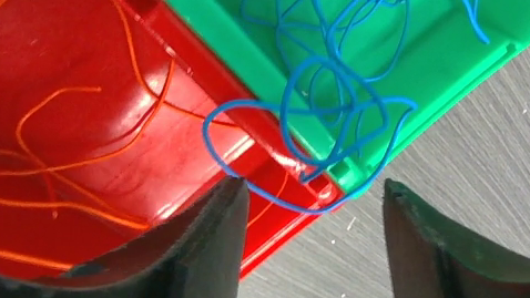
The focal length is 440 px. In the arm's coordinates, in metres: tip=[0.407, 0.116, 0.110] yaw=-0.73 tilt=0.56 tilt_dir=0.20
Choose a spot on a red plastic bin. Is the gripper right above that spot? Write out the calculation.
Red plastic bin: at (54, 0)
Going straight down, the gripper lands at: (304, 172)
Gap right in the image ~ -0.079 m
Gap up in the image ~ 0.054 m
Image right, in the arm's axes = (cos(yaw), sin(yaw)) = (cos(-0.73), sin(-0.73)) = (0.745, -0.667)
Image up, in the arm's axes = (-sin(yaw), cos(yaw)) = (0.667, 0.745)
Move = gap right * image right + gap up * image up = -0.079 * (0.745, -0.667) + 0.054 * (0.667, 0.745) = (-0.023, 0.093) m
Target = tip + move = (0.407, 0.116) + (-0.023, 0.093) = (0.384, 0.209) m
Distance to move = sqrt((-0.023)**2 + 0.093**2) = 0.096 m
Lined up (within 0.02 m)? 0.096 >= 0.02, so no
